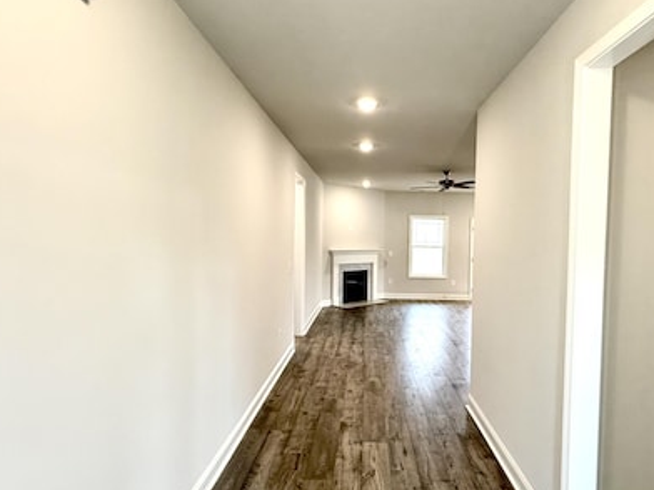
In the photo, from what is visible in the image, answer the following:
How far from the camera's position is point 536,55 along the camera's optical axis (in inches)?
97.7

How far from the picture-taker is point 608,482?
206cm

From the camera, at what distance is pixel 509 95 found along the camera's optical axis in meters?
2.98

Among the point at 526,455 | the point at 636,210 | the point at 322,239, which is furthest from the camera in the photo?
the point at 322,239

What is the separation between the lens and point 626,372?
6.65 ft

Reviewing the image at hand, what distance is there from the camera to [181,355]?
2319 millimetres

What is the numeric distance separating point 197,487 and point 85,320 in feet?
4.62

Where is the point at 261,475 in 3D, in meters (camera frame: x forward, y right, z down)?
(2.89, -0.38, 1.37)

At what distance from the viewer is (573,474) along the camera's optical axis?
193 centimetres

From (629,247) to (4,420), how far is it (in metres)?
2.27

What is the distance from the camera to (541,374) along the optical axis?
2293mm

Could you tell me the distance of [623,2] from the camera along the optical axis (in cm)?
163

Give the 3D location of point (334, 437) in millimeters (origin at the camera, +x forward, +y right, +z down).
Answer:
(3424, 65, 1369)

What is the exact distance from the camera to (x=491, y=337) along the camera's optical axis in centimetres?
330

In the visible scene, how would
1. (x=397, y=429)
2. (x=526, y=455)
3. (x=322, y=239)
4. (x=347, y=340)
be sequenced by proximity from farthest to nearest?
(x=322, y=239), (x=347, y=340), (x=397, y=429), (x=526, y=455)

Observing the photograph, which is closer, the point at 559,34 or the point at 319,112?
the point at 559,34

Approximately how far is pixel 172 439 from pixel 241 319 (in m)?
1.26

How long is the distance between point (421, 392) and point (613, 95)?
3.19 m

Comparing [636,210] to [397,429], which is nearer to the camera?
[636,210]

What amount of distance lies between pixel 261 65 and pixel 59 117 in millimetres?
1752

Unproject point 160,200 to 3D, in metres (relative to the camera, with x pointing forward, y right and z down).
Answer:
(2.10, -0.67, -0.18)

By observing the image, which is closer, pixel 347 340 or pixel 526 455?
pixel 526 455

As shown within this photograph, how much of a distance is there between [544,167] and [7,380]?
227cm
